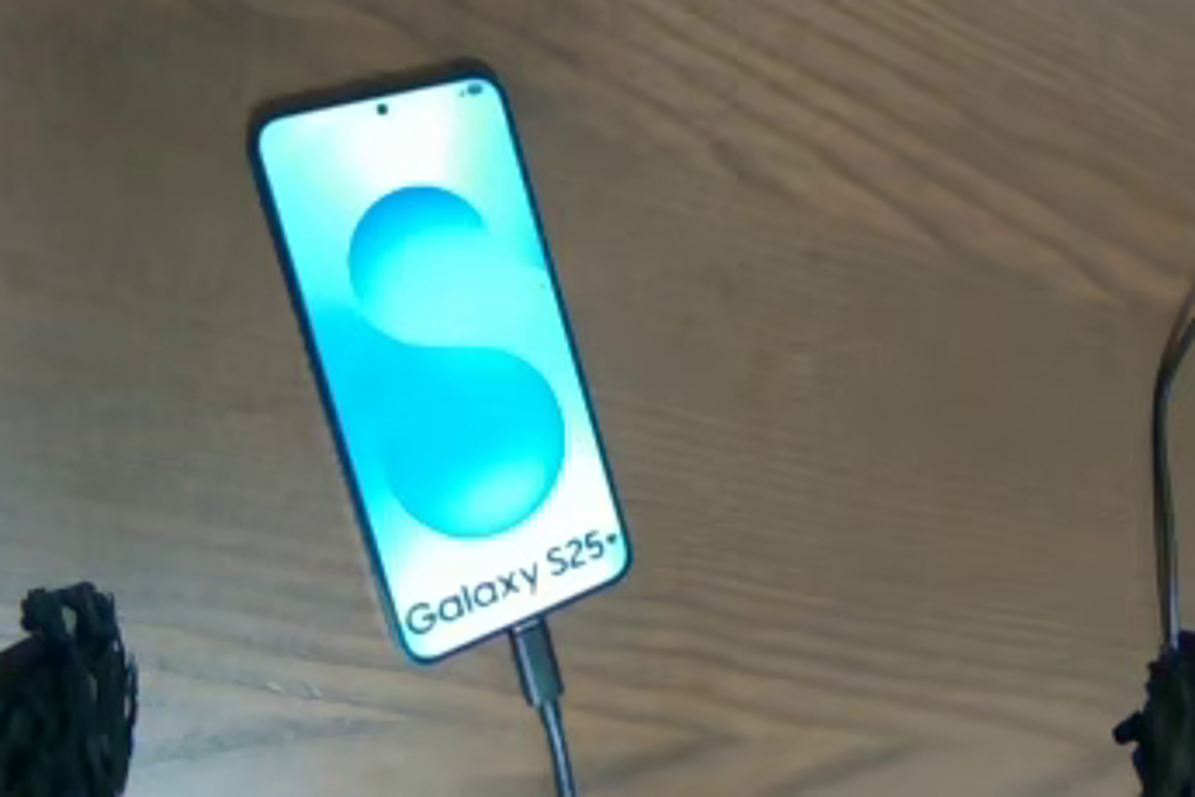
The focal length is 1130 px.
What would you say the width of the phone is? [m]
roughly 0.073 m
What's your best estimate of how long the phone is? [m]
roughly 0.161 m
